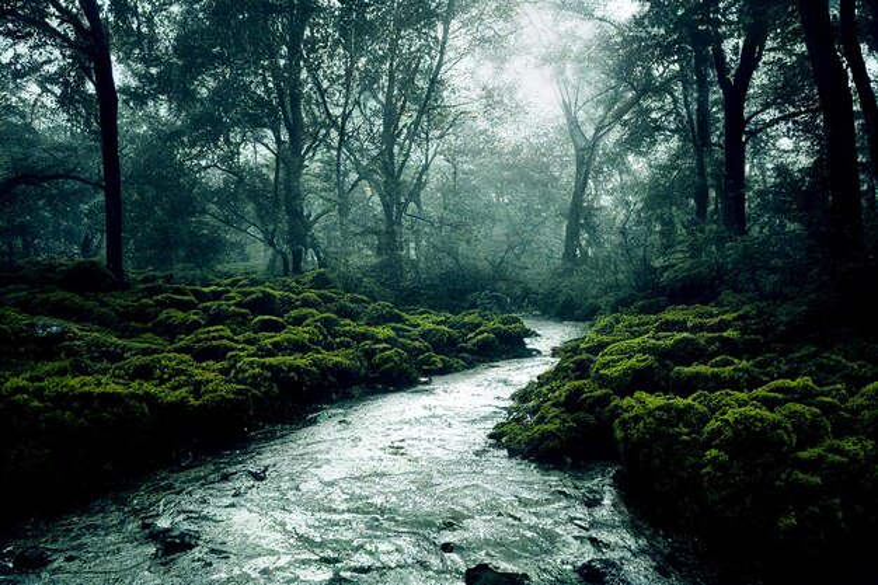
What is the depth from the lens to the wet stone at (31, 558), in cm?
449.2
